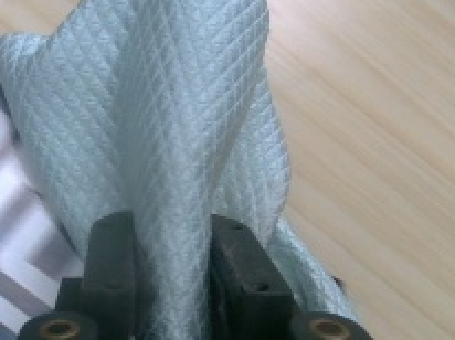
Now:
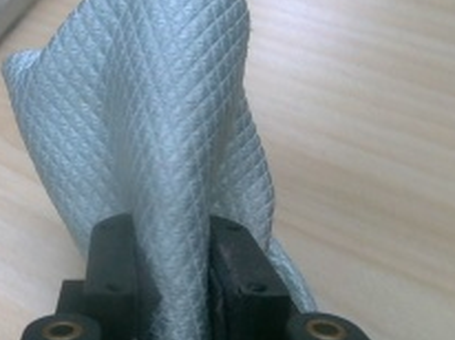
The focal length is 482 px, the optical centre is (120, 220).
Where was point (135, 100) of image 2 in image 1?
moved
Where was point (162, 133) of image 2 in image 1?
moved
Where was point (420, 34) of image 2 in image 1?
out of view
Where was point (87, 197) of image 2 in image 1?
moved
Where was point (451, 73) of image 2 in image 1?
out of view
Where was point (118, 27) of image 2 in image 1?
moved
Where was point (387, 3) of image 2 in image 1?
out of view
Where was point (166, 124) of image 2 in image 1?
moved
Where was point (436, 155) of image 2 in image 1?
out of view
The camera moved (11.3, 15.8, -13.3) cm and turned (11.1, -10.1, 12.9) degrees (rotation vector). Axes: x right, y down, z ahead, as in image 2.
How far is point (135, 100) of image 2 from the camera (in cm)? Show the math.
Same point in image 1: it moved, so can't triangulate
Estimated depth ≈ 8.4 cm
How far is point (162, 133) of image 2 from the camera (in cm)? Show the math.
Same point in image 1: it moved, so can't triangulate
Estimated depth ≈ 8.0 cm
